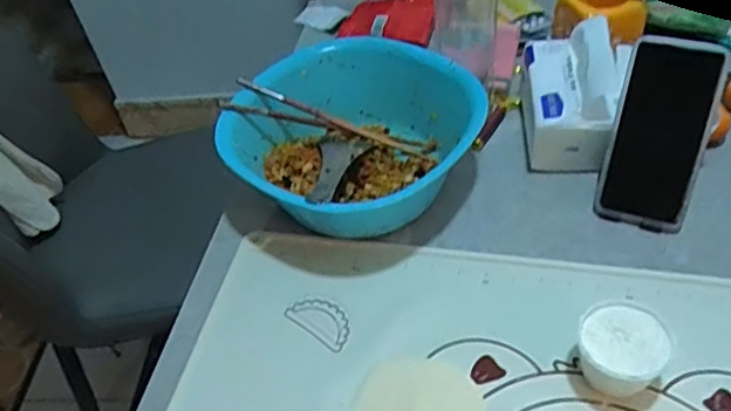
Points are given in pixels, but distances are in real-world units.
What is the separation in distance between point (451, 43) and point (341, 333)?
0.346 meters

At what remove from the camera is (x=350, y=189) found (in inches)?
26.42

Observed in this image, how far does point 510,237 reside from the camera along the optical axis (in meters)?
0.665

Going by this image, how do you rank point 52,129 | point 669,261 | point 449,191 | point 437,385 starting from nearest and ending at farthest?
point 437,385, point 669,261, point 449,191, point 52,129

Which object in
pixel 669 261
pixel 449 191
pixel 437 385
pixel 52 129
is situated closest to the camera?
pixel 437 385

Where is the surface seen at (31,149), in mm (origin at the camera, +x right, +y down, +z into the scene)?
(-586, -99, 1163)

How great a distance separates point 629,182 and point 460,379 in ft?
0.850

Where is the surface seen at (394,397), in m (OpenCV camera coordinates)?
(0.023, 0.157, 0.539)

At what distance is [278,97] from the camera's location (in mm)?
723

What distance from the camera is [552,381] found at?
0.540 meters

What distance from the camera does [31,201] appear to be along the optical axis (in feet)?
3.774

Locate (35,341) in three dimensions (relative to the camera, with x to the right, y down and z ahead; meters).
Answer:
(-0.778, 0.320, 1.564)

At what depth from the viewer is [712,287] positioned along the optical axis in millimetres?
590

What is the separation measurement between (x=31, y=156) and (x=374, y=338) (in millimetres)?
855

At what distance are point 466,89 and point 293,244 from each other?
0.242 metres

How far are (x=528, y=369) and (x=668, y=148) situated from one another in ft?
0.818

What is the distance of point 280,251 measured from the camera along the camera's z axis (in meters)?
0.665

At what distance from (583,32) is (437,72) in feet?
0.513

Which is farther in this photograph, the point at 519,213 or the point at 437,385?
the point at 519,213

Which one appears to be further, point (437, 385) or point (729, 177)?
point (729, 177)

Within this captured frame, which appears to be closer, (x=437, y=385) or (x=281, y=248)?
(x=437, y=385)

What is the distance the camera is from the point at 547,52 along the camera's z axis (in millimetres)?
724

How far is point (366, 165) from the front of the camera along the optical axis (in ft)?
2.280
